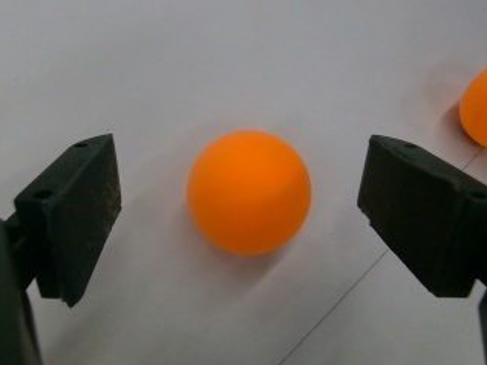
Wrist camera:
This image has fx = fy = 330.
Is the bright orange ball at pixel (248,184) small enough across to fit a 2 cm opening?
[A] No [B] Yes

[A] No

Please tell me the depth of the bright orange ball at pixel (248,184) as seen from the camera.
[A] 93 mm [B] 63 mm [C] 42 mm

[A] 93 mm

